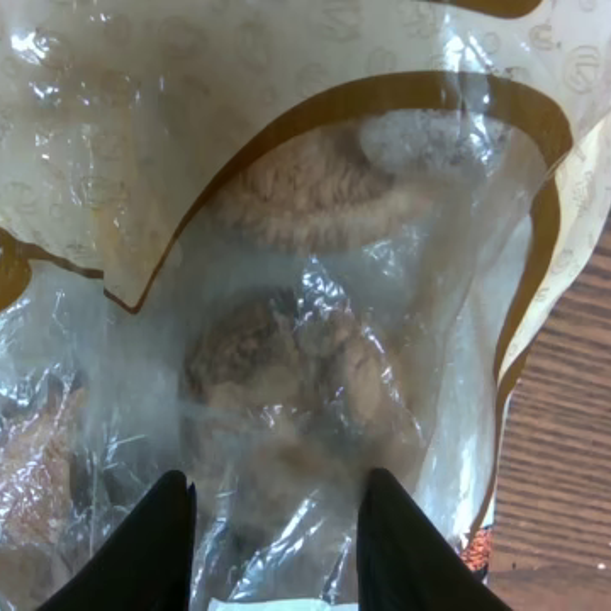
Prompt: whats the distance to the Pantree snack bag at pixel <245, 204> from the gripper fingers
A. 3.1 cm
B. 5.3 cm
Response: B

